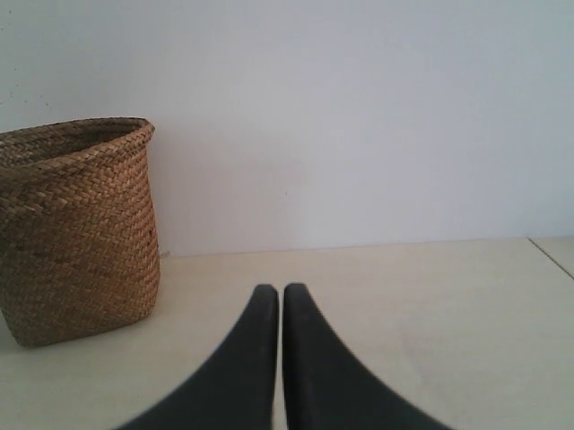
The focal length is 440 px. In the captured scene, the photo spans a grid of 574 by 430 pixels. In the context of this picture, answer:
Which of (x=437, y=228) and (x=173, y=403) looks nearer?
(x=173, y=403)

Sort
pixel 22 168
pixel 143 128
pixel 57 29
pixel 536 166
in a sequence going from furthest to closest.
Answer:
1. pixel 536 166
2. pixel 57 29
3. pixel 143 128
4. pixel 22 168

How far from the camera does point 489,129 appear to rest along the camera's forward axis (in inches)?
25.68

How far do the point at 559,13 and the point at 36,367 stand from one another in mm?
787

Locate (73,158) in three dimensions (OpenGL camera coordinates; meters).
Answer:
(-0.208, 0.036, -0.438)

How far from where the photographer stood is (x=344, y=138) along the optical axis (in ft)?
2.16

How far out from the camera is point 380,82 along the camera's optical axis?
626 millimetres

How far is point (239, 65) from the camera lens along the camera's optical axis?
0.62m

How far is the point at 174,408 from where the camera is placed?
6.3cm

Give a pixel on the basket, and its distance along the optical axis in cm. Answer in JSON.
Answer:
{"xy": [76, 227], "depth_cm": 47.7}

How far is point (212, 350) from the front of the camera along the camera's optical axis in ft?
1.69

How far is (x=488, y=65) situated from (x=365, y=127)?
0.18 meters

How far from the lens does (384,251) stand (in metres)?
0.71

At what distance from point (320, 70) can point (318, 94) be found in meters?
0.03

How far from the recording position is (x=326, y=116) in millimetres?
644

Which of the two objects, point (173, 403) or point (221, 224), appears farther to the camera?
point (221, 224)

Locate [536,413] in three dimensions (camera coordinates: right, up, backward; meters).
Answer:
(0.227, -0.198, -0.403)

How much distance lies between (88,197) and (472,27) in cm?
52.7
